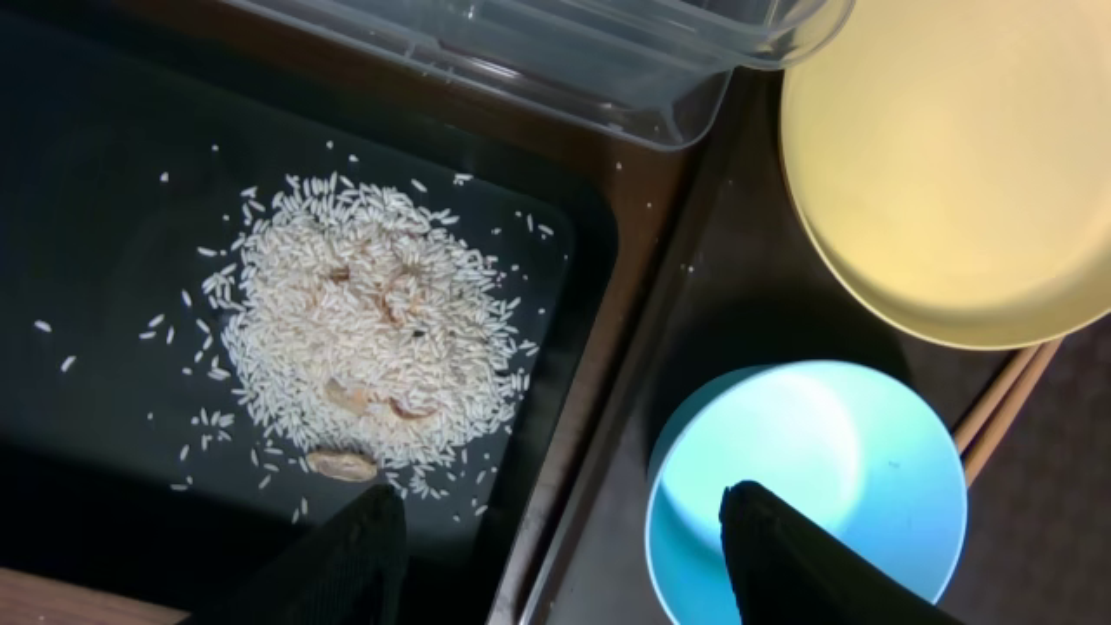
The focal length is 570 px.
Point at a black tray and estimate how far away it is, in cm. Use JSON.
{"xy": [110, 122], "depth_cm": 20.8}
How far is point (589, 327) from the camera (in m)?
0.232
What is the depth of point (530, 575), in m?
0.245
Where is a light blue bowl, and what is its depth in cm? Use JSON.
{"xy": [816, 427], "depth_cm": 24.3}
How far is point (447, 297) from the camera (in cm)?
22.1
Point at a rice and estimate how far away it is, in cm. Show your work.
Pixel: (368, 315)
Edges: (220, 295), (510, 345)
Size in pixels = √((510 - 220)² + (345 - 295)²) = 294 px
Physical size ≈ 11.4 cm
Distance = focal length · physical size / size in pixels = 570 · 11.4 / 294 = 22.1 cm
